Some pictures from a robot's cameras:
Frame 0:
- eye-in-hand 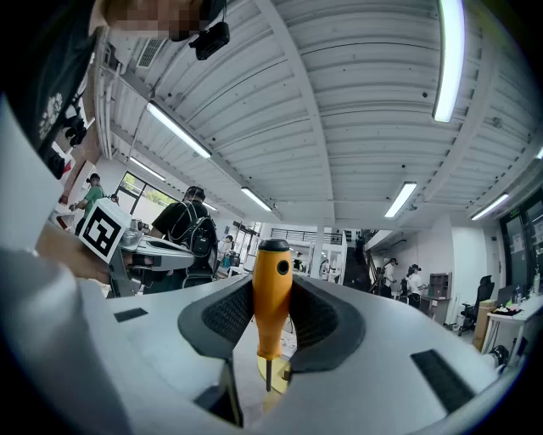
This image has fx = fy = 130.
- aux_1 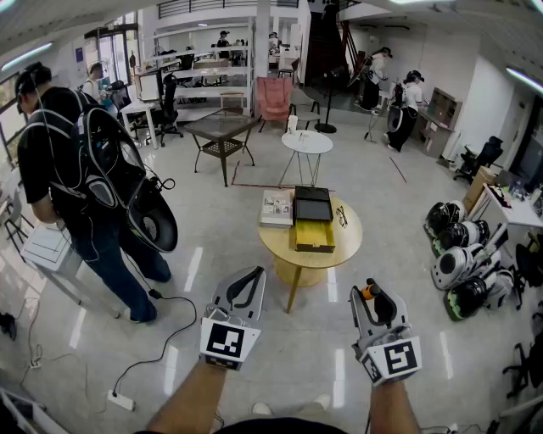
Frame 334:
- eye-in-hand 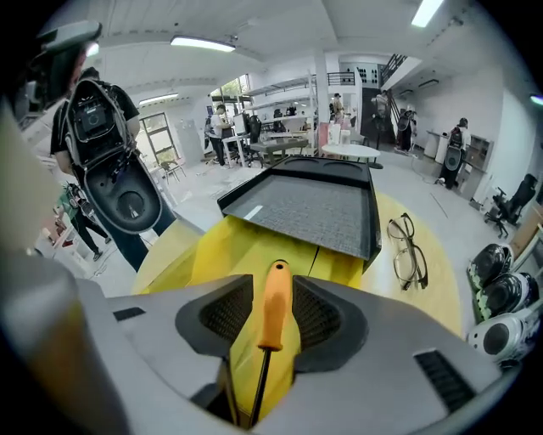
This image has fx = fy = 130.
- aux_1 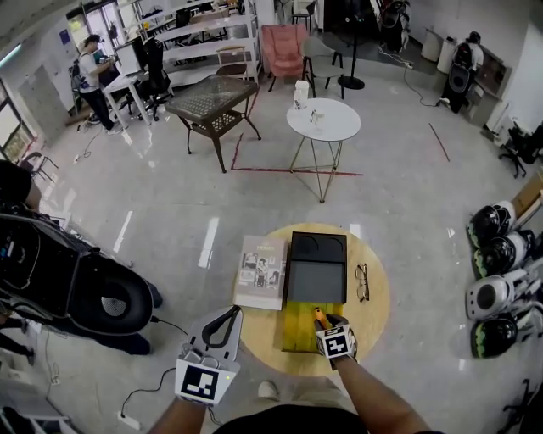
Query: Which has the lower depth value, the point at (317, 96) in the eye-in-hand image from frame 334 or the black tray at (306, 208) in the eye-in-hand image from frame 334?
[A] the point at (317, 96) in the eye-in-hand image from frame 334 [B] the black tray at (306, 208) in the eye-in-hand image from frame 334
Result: [B]
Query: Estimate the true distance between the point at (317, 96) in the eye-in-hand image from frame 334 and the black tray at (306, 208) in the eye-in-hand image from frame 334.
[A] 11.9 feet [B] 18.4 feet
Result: [A]
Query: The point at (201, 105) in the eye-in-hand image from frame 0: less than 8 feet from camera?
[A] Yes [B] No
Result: [A]
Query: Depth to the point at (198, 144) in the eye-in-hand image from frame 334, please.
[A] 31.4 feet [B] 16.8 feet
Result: [B]
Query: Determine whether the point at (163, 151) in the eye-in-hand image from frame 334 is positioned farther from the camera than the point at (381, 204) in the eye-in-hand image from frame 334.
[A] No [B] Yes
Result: [B]
